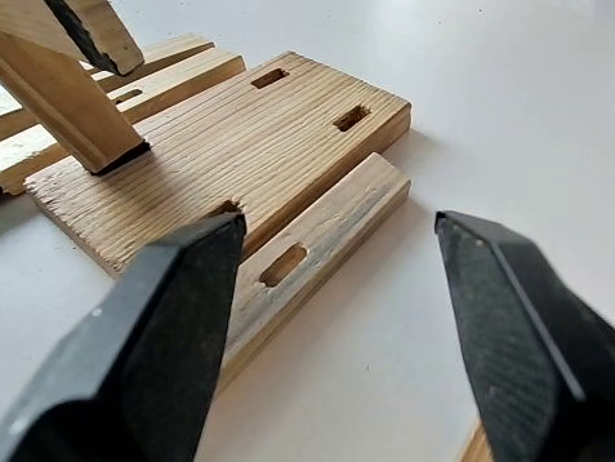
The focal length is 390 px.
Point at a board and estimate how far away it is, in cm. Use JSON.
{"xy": [261, 143], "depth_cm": 23.5}
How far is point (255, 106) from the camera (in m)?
0.264
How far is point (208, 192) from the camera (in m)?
0.205
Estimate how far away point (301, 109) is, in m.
0.263
